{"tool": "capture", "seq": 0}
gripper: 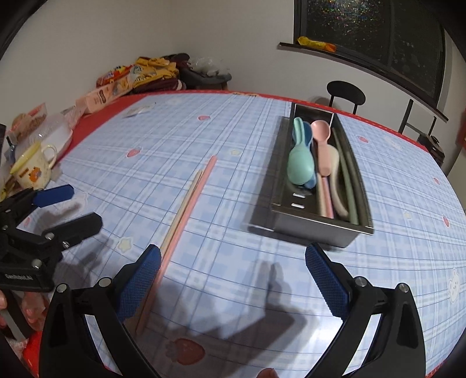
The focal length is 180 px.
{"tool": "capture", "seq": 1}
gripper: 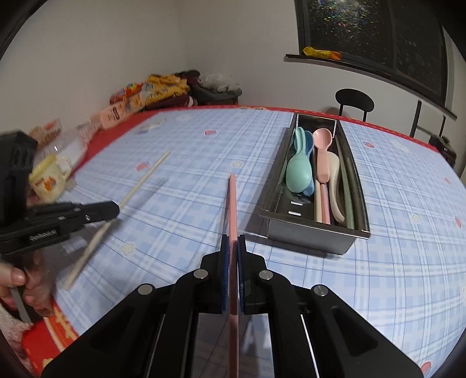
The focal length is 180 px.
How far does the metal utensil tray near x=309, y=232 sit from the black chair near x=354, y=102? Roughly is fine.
My estimate is 104 cm.

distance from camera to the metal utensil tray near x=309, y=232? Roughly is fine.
Roughly 14 cm.

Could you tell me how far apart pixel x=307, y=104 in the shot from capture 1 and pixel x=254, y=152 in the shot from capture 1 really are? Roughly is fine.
103 cm or so.

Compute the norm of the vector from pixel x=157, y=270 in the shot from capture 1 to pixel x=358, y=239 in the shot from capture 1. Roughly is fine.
Looks like 20 cm.

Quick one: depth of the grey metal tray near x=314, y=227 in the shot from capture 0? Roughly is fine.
Close to 14 cm.

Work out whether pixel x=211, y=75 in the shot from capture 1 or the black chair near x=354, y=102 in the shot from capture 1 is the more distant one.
Pixel x=211, y=75 in the shot from capture 1 is deeper.

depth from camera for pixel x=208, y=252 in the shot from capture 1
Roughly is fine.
I'd say 16 cm.

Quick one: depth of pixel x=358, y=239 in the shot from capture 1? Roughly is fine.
Somewhere near 15 cm.

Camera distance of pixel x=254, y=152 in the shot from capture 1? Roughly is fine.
Maybe 29 cm.

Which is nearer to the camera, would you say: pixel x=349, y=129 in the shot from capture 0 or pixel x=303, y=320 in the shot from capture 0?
Pixel x=303, y=320 in the shot from capture 0 is closer to the camera.

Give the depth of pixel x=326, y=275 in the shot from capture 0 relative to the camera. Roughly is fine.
It's about 8 cm away.

